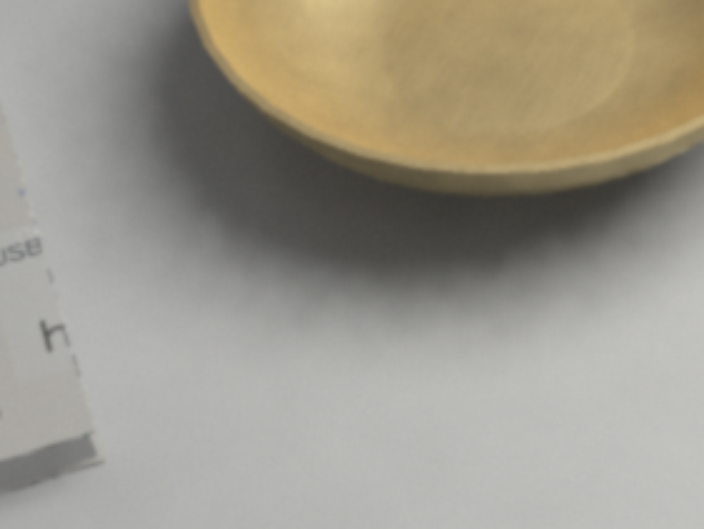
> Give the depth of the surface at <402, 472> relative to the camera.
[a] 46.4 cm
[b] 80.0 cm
[a]
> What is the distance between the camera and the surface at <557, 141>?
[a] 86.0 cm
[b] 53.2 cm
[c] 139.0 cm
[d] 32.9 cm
[b]
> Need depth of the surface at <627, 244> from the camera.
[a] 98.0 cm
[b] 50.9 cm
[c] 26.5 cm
[b]
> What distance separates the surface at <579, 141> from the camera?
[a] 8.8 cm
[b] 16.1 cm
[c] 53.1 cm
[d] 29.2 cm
[c]
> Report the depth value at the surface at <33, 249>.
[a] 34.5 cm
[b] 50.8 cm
[b]
